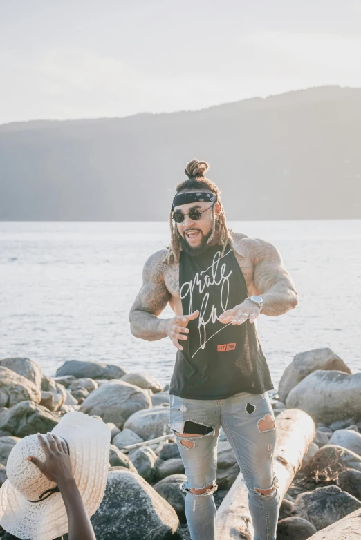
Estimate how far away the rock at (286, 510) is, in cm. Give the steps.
Opposite edges: (285, 498), (279, 519)
Actual span: about 22.0 cm
Apparent span = sqrt((285 - 279)^2 + (519 - 498)^2) = 22 px
Focal length: about 690 px
Distance from the camera = focal length * actual span / apparent span = 690 * 22.0 / 22 = 690.0 cm
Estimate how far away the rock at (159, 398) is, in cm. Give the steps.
Opposite edges: (151, 400), (169, 397)
Actual span: about 34.9 cm
Apparent span = sqrt((169 - 151)^2 + (400 - 397)^2) = 18 px
Distance from the camera = focal length * actual span / apparent span = 690 * 34.9 / 18 = 1337.8 cm
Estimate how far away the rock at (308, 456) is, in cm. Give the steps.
Opposite edges: (316, 444), (300, 469)
Actual span: about 35.8 cm
Apparent span = sqrt((316 - 300)^2 + (469 - 444)^2) = 30 px
Distance from the camera = focal length * actual span / apparent span = 690 * 35.8 / 30 = 823.4 cm
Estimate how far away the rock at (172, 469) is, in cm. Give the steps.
Opposite edges: (157, 470), (183, 464)
Actual span: about 31.9 cm
Apparent span = sqrt((183 - 157)^2 + (470 - 464)^2) = 27 px
Distance from the camera = focal length * actual span / apparent span = 690 * 31.9 / 27 = 815.2 cm
